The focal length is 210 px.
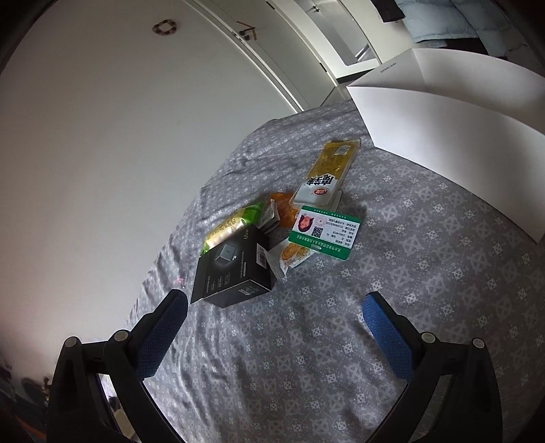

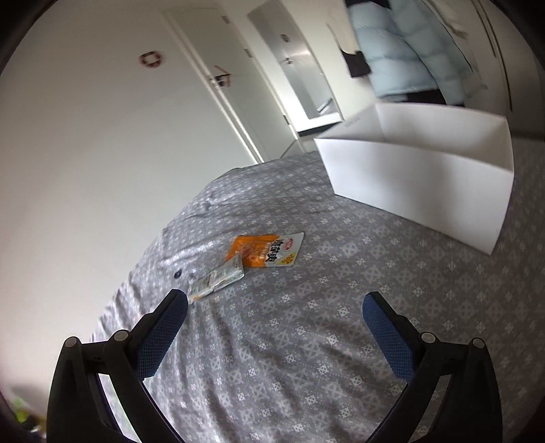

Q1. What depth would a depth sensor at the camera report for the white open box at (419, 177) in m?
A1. The white open box at (419, 177) sits about 0.189 m away.

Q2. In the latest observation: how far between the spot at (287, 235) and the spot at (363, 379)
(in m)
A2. About 0.247 m apart.

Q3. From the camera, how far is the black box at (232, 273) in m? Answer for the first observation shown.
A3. 0.280 m, roughly.

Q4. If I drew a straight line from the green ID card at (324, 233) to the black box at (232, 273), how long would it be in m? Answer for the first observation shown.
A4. Around 0.134 m.

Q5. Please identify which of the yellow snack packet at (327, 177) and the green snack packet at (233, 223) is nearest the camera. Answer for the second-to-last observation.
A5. The yellow snack packet.

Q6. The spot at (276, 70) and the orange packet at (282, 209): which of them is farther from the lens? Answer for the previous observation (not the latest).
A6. The spot at (276, 70) is further away.

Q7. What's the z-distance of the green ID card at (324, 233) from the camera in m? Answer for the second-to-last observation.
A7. Looks like 0.251 m.

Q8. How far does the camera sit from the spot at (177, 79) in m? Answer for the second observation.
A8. I'd estimate 1.155 m.

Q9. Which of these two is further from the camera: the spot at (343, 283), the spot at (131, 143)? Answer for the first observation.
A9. The spot at (131, 143), by depth.

